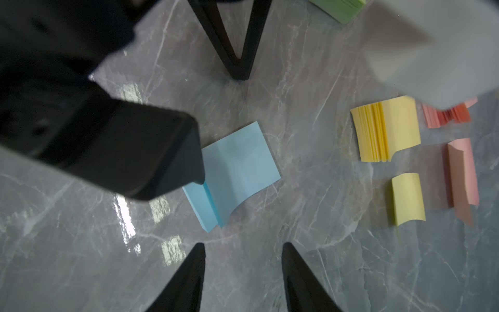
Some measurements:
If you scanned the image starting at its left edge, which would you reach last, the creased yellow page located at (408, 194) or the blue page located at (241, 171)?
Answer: the creased yellow page
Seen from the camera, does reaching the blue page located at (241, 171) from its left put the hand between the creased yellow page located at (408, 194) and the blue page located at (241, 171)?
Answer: no
